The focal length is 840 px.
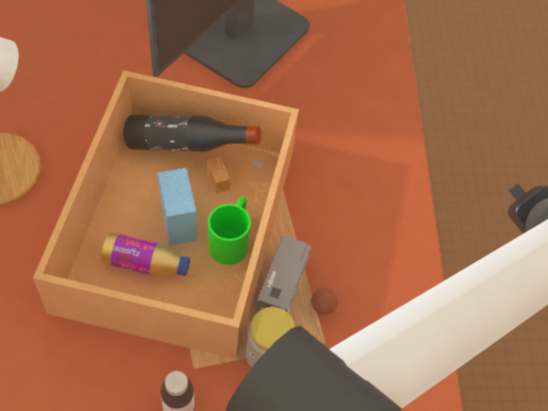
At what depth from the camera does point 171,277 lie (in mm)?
1336

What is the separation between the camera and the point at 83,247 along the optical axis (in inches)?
53.33

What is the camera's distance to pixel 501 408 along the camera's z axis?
211.5cm

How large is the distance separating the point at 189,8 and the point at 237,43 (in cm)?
24.1

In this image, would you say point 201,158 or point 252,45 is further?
point 252,45

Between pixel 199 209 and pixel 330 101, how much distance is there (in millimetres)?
336

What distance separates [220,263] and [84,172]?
25.8 centimetres

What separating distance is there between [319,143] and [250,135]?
182 millimetres

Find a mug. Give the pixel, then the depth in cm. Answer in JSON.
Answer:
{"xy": [229, 227], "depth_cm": 137.7}

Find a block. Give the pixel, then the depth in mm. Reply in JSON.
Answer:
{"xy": [218, 175], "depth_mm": 1405}

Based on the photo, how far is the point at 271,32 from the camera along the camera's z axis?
1.62 meters

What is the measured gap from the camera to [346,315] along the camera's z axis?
132.5cm

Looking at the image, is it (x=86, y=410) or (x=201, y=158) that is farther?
(x=201, y=158)

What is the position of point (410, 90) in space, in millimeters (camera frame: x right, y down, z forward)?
(256, -216, 1578)

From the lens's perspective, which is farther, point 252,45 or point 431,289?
point 252,45

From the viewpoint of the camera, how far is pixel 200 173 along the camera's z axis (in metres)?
1.45

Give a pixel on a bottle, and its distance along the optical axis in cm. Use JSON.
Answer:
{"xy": [184, 133], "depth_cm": 138.2}

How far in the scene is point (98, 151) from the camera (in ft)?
4.37

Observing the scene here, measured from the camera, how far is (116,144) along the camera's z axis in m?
1.43

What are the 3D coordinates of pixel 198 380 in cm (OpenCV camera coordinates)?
(-11.3, 26.1, 125.3)
